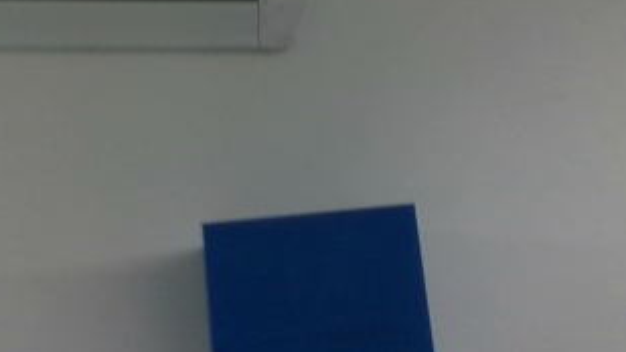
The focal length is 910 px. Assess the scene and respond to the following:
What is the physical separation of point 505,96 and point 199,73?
8.6cm

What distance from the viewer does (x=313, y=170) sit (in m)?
0.255

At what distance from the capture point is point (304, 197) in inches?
10.00

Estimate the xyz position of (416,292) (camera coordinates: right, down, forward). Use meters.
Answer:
(0.022, 0.025, 0.199)

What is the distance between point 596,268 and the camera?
0.828 feet

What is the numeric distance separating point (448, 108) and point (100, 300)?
0.360 ft

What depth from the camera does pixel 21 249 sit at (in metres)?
0.251

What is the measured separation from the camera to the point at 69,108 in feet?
0.836

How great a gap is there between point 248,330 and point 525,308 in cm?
9.0

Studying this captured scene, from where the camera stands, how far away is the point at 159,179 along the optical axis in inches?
9.99

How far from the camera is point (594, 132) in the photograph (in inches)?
10.08

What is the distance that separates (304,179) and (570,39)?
8.4cm

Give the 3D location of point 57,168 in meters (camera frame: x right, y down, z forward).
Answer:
(-0.071, -0.002, 0.253)

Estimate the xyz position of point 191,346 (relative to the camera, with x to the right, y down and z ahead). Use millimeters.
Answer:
(-33, 46, 249)

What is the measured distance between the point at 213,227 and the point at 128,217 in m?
0.060

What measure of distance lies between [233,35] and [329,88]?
0.101 ft

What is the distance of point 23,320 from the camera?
24.9 centimetres

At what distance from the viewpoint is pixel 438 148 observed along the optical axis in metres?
0.256
